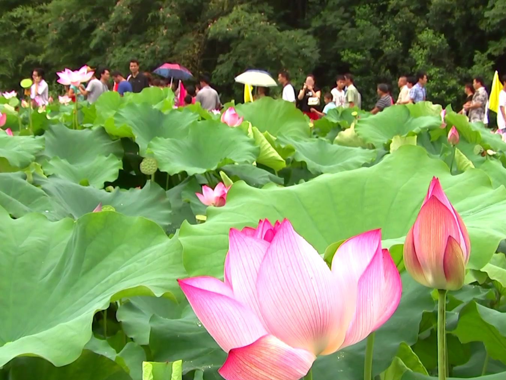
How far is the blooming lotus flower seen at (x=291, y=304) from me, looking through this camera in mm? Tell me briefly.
1029 mm from the camera.
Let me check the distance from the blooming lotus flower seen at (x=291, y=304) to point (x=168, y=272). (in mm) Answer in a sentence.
It comes to 170 mm.
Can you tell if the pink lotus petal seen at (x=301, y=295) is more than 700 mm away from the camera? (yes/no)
Yes
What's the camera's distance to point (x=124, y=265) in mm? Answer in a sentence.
It's 1139 mm away.
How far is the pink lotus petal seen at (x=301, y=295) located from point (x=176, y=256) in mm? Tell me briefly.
About 178 mm.
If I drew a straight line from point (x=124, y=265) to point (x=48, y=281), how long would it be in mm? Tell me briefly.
Close to 87 mm.
